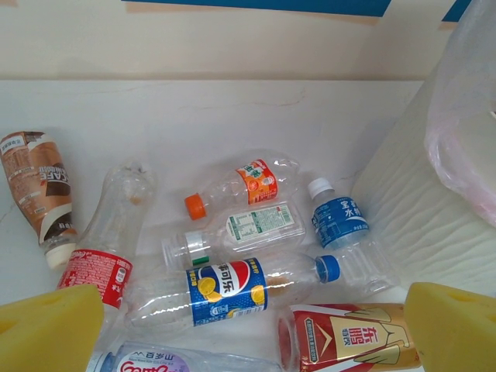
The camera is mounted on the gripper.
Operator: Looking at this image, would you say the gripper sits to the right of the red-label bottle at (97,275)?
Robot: yes
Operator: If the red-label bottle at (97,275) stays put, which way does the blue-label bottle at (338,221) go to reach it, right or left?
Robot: left
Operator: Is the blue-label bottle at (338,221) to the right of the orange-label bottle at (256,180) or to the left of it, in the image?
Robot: right
